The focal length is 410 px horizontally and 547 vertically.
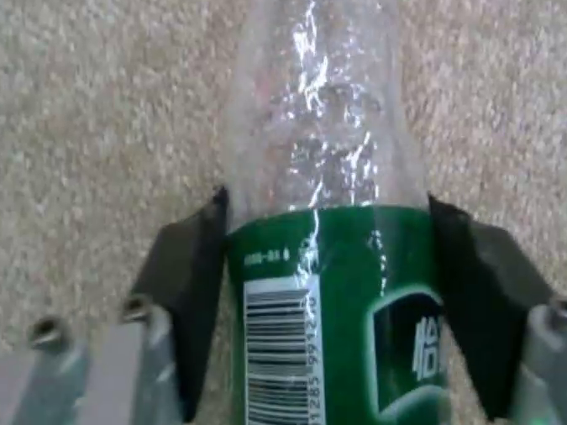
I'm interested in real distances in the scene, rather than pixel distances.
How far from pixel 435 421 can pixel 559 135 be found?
12.6 cm

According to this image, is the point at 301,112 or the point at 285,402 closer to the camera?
the point at 285,402

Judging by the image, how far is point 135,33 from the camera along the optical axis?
14.5cm

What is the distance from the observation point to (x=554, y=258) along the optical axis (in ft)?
0.547

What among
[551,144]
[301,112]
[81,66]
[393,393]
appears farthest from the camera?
[551,144]

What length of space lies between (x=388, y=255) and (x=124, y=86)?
100mm

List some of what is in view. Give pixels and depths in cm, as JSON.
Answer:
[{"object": "green label", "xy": [323, 275], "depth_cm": 9.9}]

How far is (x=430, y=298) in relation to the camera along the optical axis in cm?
10.6

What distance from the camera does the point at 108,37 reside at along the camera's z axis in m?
0.144

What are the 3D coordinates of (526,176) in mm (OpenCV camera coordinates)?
(101, -11, 168)

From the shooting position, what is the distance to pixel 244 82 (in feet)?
0.423

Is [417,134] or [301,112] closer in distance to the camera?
[301,112]

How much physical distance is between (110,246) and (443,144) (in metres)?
0.128

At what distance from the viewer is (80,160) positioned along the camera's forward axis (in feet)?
0.454

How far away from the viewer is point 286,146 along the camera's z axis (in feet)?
0.379

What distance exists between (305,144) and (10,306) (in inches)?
4.02

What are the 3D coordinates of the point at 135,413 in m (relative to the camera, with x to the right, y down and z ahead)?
(-0.024, 0.025, 0.066)

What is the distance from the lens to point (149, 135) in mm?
143
